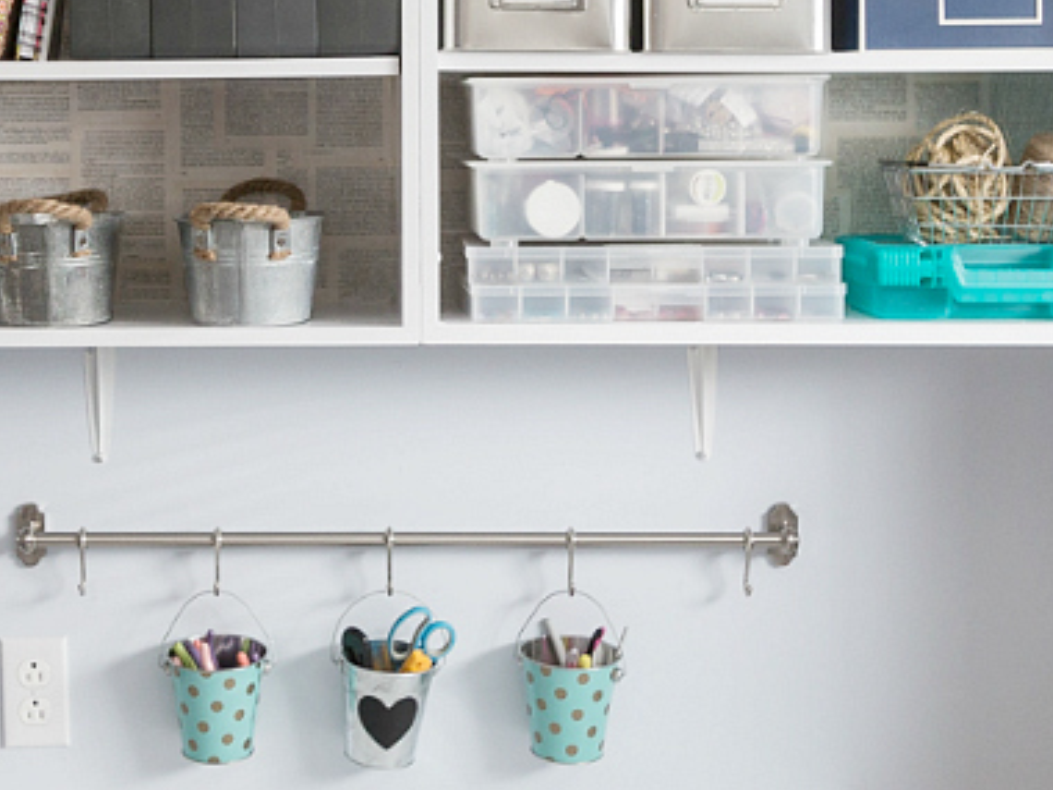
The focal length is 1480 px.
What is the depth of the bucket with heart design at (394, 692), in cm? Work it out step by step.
Edge pixels: (382, 591), (382, 770)
Real size ≈ 19.0 cm
Apparent size = 770 - 591 = 179 px
Depth = focal length × real size / apparent size = 1480 × 19.0 / 179 = 157.1 cm
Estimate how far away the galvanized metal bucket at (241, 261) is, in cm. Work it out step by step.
Edge pixels: (250, 179), (250, 326)
Real size ≈ 14.1 cm
Apparent size = 326 - 179 = 147 px
Depth = focal length × real size / apparent size = 1480 × 14.1 / 147 = 142.0 cm
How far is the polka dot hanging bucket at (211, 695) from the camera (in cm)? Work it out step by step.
Edge pixels: (211, 589), (211, 764)
Real size ≈ 18.5 cm
Apparent size = 764 - 589 = 175 px
Depth = focal length × real size / apparent size = 1480 × 18.5 / 175 = 156.5 cm
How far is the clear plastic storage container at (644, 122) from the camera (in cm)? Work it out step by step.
Edge pixels: (467, 116), (823, 116)
Real size ≈ 34.2 cm
Apparent size = 823 - 467 = 356 px
Depth = focal length × real size / apparent size = 1480 × 34.2 / 356 = 142.2 cm
